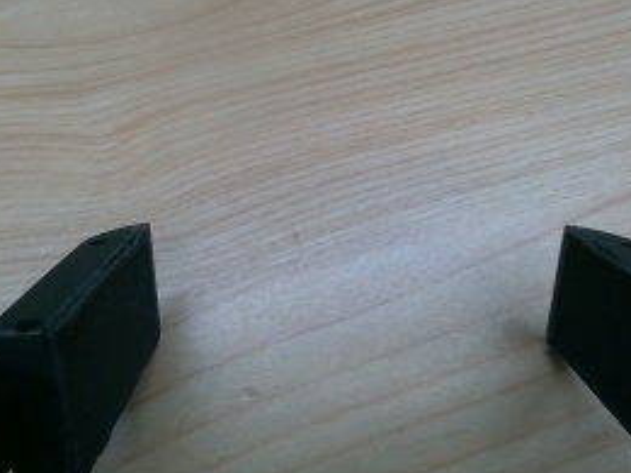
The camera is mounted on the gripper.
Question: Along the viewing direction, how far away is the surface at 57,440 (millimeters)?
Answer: roughly 64 mm

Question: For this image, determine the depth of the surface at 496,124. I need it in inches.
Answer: roughly 5 in

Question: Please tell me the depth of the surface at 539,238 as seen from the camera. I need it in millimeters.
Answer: roughly 115 mm

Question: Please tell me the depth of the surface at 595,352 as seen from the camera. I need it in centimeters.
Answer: roughly 8 cm

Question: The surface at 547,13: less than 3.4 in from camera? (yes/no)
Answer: no

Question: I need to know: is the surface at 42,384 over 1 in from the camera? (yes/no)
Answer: yes

